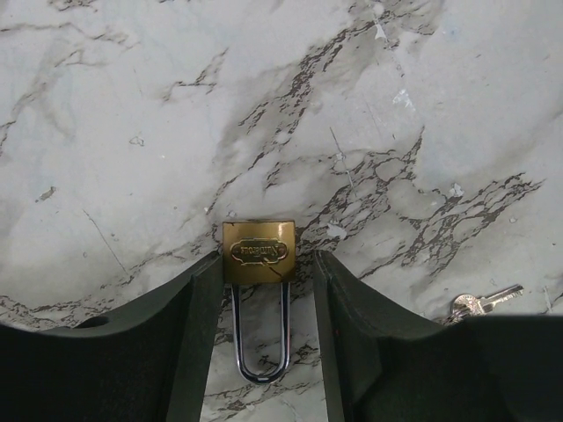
**Question:** As seen in the photo, which lies farther from the camera: pixel [87, 374] or pixel [214, 228]?
[A] pixel [214, 228]
[B] pixel [87, 374]
**Answer:** [A] pixel [214, 228]

**Question:** How far does the camera sit from pixel [284, 207]?
[A] 9.8 inches
[B] 16.2 inches
[C] 3.6 inches
[D] 5.9 inches
**Answer:** [D] 5.9 inches

**Question:** What's the depth to pixel [153, 89]?
[A] 9.0 inches
[B] 3.6 inches
[C] 5.7 inches
**Answer:** [C] 5.7 inches

**Question:** distance from pixel [4, 219] to pixel [284, 207]?
[A] 4.8 inches
[B] 2.2 inches
[C] 1.0 inches
[D] 10.6 inches
**Answer:** [A] 4.8 inches

**Question:** From the camera's point of view, is pixel [226, 400] more than 3 inches away?
[A] No
[B] Yes
**Answer:** [B] Yes

**Question:** does pixel [4, 219] sit further than 9 inches away from the lens
[A] No
[B] Yes
**Answer:** [A] No

**Question:** Estimate depth: pixel [529, 251].
[A] 8.6 inches
[B] 6.0 inches
**Answer:** [B] 6.0 inches

**Question:** Calculate the distance from pixel [214, 228] to pixel [226, 400].
[A] 1.4 inches
[B] 4.8 inches
[C] 2.1 inches
[D] 3.2 inches
**Answer:** [D] 3.2 inches

